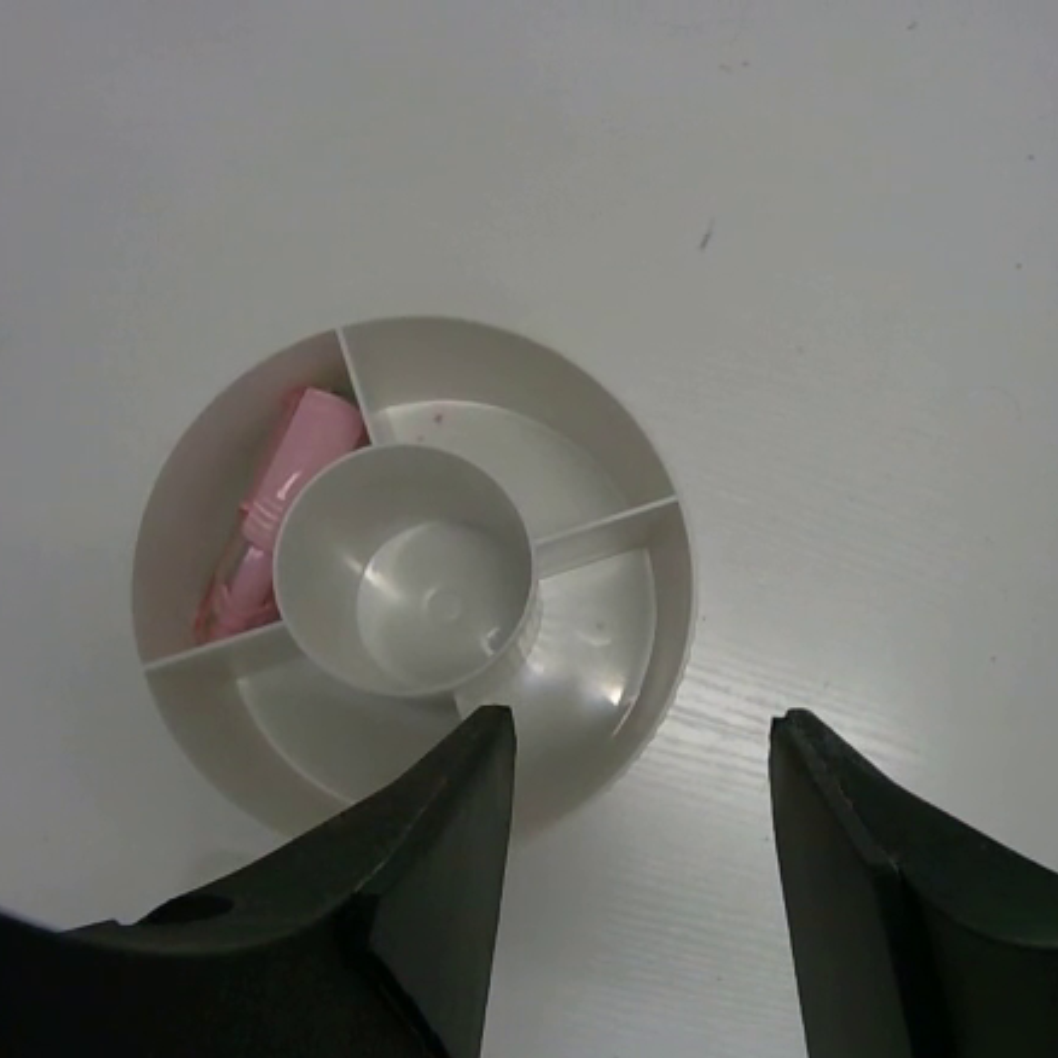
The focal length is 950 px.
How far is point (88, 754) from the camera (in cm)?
32.0
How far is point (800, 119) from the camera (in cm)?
38.3
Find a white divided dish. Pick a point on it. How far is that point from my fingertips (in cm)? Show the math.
Where the fingertips would meet: pixel (639, 729), depth ≈ 14.9 cm
White divided dish: pixel (486, 556), depth ≈ 23.9 cm
Ahead = object depth - fingertip depth = 23.9 - 14.9 = 9.0 cm
Right of the fingertips ≈ -4.0 cm
Down from the fingertips ≈ -3.0 cm
Straight-line distance = √(ahead² + right² + down²) = √(9.0² + (-4.0)² + (-3.0)²) = 10.3 cm
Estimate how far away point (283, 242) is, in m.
0.35
